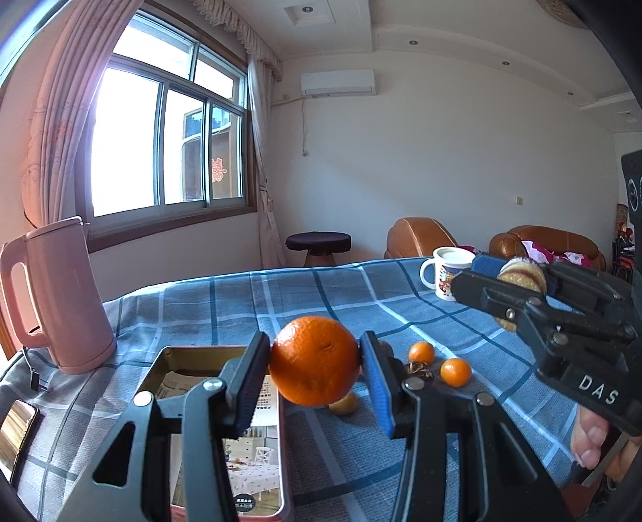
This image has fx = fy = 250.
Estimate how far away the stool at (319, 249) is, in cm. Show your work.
True size ≈ 54.8 cm
Endpoints: (289, 249), (350, 249)
Apparent size = 350 − 289 = 61 px
Depth = focal length × true size / apparent size = 250 × 54.8 / 61 = 224.6 cm
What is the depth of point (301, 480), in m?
0.149
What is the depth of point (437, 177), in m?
2.197
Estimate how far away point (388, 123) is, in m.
2.128
